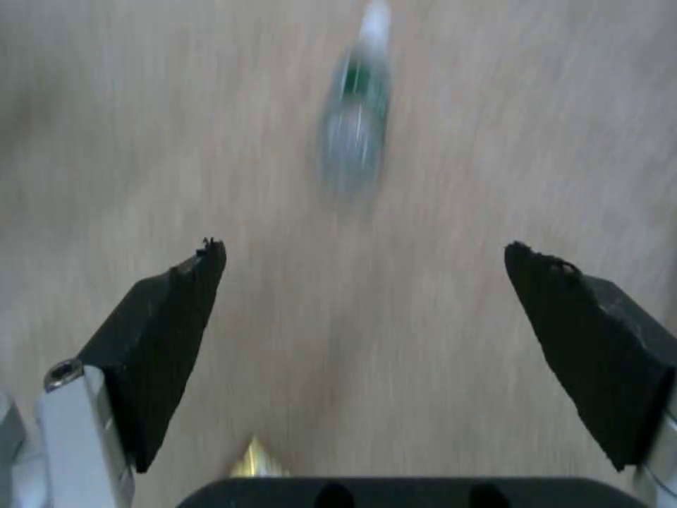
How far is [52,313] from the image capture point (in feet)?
0.866

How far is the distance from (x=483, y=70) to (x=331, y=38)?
19.0 centimetres

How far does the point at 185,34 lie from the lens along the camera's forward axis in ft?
1.305

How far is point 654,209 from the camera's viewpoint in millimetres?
361

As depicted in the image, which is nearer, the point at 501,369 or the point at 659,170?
the point at 501,369

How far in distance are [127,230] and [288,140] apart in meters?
0.160

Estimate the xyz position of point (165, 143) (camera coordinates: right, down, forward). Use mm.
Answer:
(-171, -82, 336)

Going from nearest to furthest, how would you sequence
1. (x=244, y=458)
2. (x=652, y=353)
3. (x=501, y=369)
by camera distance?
1. (x=652, y=353)
2. (x=244, y=458)
3. (x=501, y=369)

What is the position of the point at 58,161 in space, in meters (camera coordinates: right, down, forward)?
(-0.261, -0.065, 0.316)

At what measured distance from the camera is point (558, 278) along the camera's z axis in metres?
0.097

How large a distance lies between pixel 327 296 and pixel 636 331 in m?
0.228

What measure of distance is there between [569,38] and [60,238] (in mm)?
615

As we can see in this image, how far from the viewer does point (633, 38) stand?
18.89 inches

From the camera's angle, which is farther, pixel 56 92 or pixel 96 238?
pixel 56 92

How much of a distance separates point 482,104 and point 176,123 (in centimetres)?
33.7

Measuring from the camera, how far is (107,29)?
0.389 m

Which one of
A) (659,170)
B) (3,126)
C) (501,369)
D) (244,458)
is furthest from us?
(659,170)

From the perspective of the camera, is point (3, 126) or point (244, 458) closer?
point (244, 458)

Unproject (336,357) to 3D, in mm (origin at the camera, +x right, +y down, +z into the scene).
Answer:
(-3, 61, 271)

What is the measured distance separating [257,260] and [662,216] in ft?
1.359

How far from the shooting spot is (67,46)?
37.4cm

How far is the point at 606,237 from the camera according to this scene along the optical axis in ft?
1.120

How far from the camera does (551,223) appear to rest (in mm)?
342
